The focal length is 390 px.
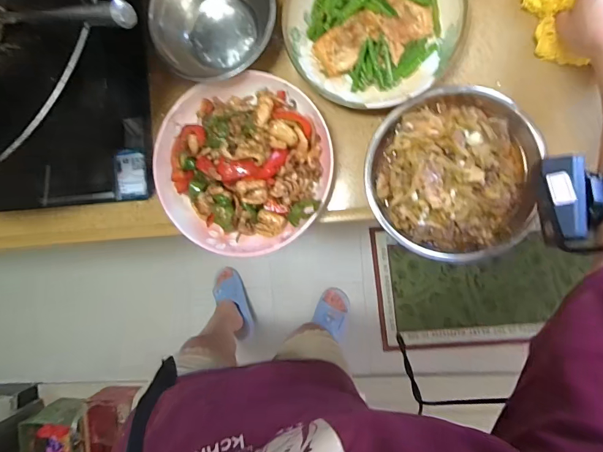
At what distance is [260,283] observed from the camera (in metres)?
1.242

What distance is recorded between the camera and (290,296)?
1231mm

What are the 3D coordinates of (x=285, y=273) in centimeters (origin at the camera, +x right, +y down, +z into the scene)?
(-5.0, 15.2, 124.1)

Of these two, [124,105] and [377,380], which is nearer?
[124,105]

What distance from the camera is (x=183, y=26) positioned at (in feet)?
1.563

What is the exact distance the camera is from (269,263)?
1248mm

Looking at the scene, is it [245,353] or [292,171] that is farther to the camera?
[245,353]

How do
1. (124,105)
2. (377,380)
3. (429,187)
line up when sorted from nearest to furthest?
1. (429,187)
2. (124,105)
3. (377,380)

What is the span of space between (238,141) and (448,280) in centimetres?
92.9

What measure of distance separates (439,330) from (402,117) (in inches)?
37.25

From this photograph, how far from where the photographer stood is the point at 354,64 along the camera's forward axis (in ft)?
1.452

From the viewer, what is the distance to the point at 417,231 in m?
0.436

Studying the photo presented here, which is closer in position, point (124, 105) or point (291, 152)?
point (291, 152)

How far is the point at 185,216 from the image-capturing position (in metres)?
0.474

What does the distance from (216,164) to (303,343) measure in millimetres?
408

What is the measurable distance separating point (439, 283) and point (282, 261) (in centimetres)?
48.9

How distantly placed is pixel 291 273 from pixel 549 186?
38.59 inches

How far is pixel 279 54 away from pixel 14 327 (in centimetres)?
181.5

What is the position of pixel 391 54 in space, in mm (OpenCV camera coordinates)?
(101, -193, 435)

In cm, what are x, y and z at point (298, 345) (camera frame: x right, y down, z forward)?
(-0.6, 22.3, 72.6)

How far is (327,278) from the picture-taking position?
1225 mm

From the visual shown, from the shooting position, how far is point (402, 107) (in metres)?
0.433

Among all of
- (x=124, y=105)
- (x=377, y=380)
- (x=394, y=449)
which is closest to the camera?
(x=394, y=449)
